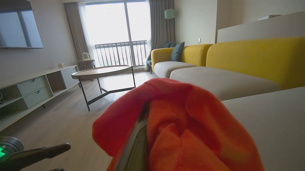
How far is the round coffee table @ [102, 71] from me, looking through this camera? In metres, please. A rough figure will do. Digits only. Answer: 1.4
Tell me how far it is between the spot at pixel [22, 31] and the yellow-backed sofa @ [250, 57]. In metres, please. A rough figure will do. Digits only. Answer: 2.8
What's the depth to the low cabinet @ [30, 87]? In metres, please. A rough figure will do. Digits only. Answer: 1.3
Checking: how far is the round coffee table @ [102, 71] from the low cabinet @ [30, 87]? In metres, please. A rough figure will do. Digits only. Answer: 0.8
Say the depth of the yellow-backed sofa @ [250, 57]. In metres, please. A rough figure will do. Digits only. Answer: 1.0
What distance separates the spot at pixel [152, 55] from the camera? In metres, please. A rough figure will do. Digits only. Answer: 2.8
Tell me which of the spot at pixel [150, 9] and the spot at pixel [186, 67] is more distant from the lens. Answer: spot at pixel [150, 9]
